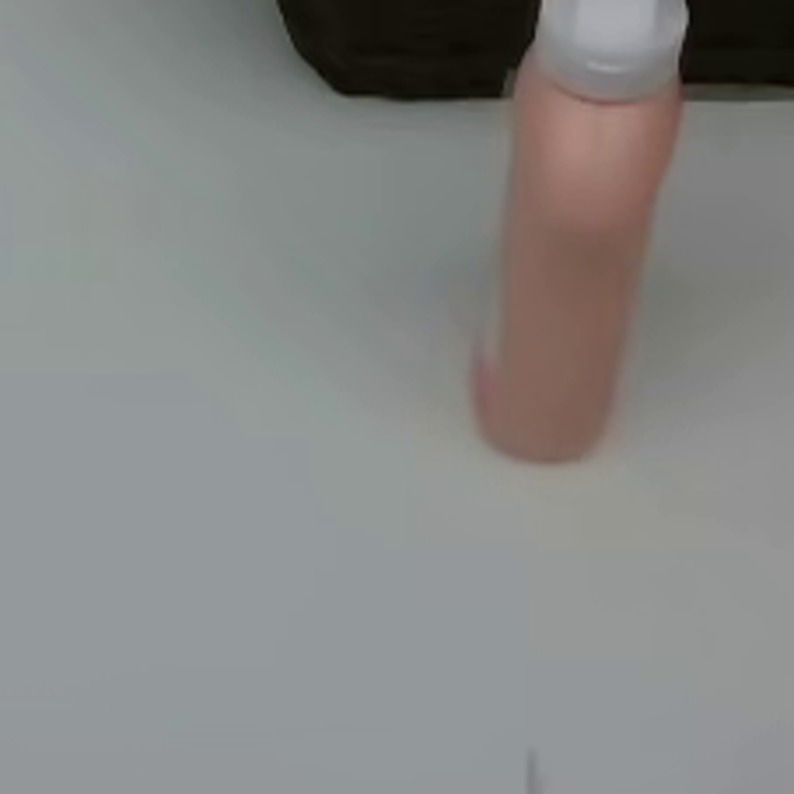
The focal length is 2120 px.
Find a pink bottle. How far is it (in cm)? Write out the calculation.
Position in the image: (596, 85)
Edges: (509, 182), (651, 206)
Size in the image = √((651 - 509)² + (206 - 182)²) = 144 px
True size ≈ 2.8 cm
Distance = focal length · true size / size in the image = 2120 · 2.8 / 144 = 41.2 cm
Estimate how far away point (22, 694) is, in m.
0.428
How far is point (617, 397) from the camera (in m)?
0.480
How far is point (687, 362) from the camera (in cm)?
48.6
